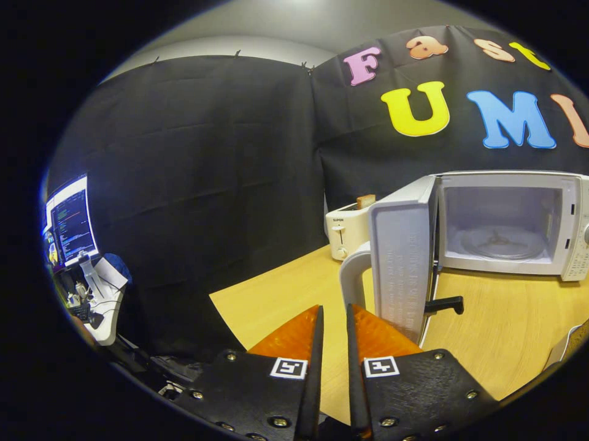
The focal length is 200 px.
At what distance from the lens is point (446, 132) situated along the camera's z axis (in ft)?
1.840

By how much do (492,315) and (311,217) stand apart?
104.8 centimetres

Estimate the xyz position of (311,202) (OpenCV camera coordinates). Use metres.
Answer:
(0.095, -0.121, 1.158)

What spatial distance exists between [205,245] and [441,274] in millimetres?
900

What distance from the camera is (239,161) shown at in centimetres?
91.9

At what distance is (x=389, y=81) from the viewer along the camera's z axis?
0.679 m

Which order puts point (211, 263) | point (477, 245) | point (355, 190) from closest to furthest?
point (477, 245) < point (211, 263) < point (355, 190)

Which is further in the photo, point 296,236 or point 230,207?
point 296,236

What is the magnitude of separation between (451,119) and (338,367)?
0.959 meters

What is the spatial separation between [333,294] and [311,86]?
140.8 centimetres

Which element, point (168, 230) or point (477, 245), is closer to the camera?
point (477, 245)

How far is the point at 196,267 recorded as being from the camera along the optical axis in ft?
2.738

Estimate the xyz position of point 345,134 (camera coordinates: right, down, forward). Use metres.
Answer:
(0.260, -0.555, 0.998)

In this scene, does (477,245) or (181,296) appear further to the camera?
(181,296)

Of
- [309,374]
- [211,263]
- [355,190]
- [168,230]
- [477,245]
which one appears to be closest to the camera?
[309,374]

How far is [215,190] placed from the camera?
0.869m

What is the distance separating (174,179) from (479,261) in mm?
1070

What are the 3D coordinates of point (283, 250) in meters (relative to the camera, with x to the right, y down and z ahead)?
(-0.065, 0.184, 1.084)

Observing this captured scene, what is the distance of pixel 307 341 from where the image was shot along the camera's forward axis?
8.9 centimetres

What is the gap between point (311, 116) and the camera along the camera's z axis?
1.098 metres

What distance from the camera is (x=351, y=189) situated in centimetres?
106.6

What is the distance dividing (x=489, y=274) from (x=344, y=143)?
0.996m

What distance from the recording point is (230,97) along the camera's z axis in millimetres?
830
